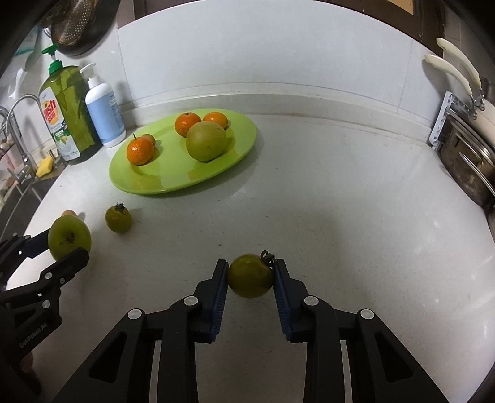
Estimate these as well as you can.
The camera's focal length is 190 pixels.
Tell me how wide the small green tomato near 250,275 is. (Unit: inches)
1.1 inches.
